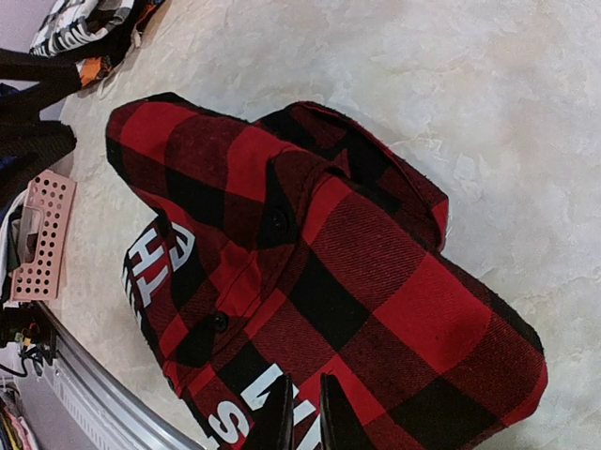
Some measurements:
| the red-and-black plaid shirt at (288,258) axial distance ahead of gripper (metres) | 0.069 |
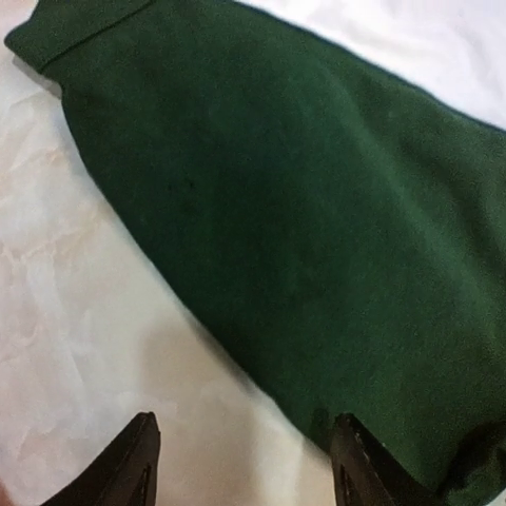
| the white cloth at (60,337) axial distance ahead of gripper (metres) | 0.021 |
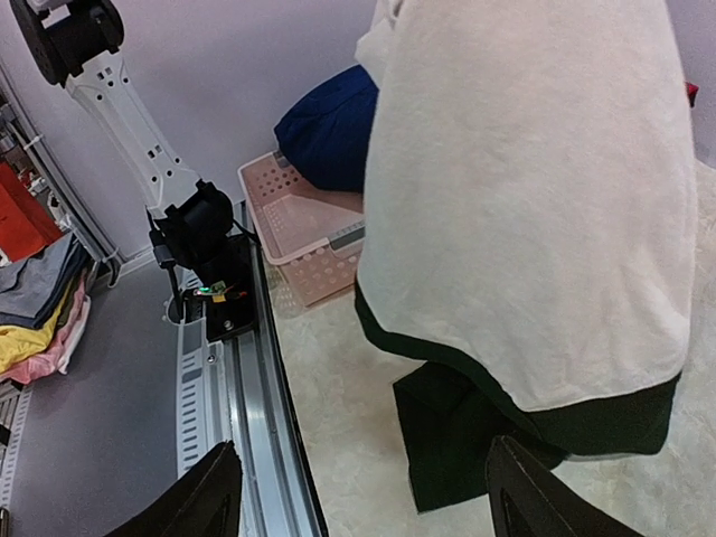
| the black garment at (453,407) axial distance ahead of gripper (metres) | 0.165 |
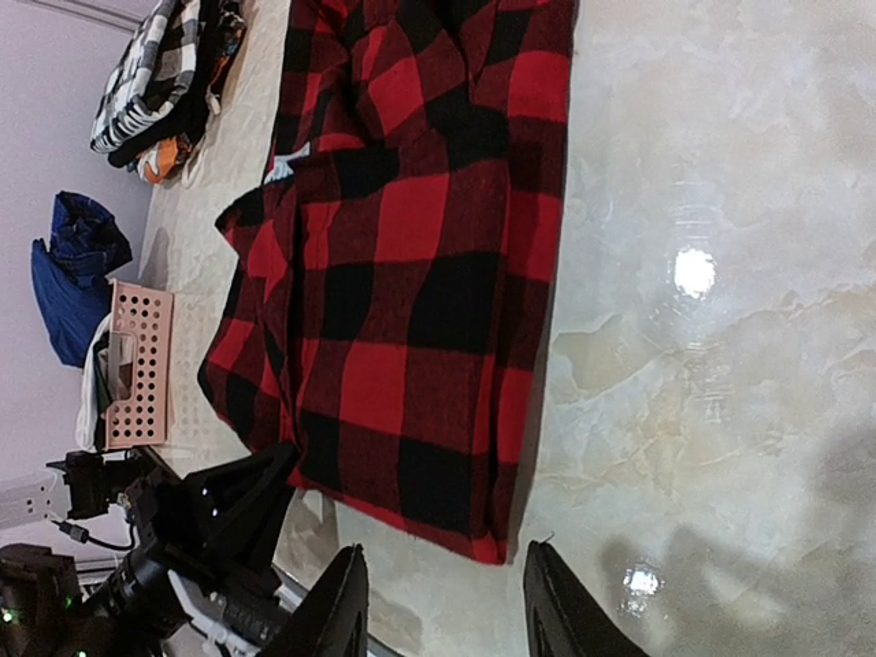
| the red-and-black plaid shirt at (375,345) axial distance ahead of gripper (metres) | 0.134 |
